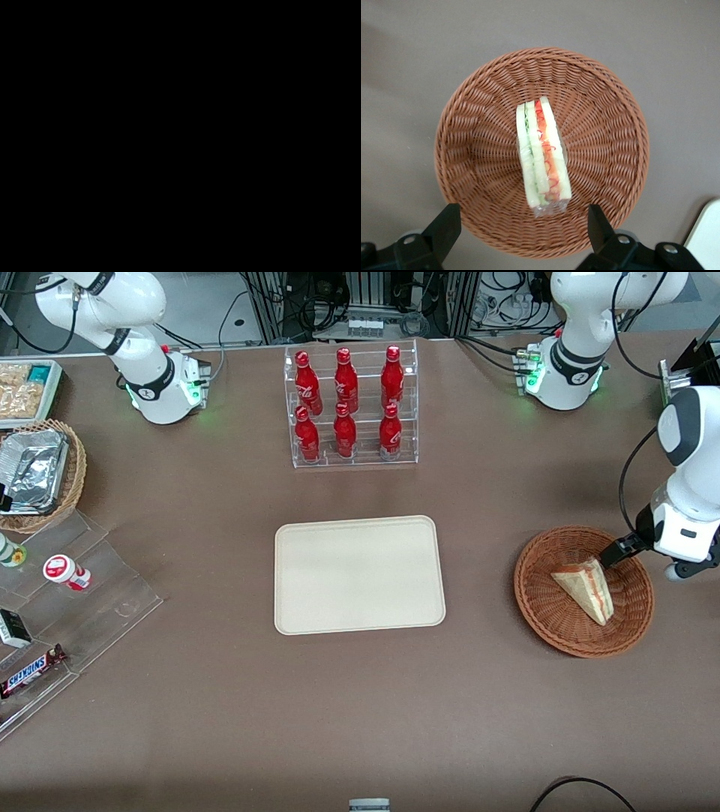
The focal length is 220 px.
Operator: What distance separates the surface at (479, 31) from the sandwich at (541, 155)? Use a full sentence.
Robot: As the crow flies, the surface at (479, 31) to the sandwich at (541, 155) is 21.6cm.
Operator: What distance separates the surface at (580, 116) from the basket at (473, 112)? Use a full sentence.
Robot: As the crow flies, the surface at (580, 116) to the basket at (473, 112) is 15.7cm.
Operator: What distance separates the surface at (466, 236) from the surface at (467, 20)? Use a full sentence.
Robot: As the crow flies, the surface at (466, 236) to the surface at (467, 20) is 33.9cm.
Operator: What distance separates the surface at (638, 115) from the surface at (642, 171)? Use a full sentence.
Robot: As the crow flies, the surface at (638, 115) to the surface at (642, 171) is 7.7cm.
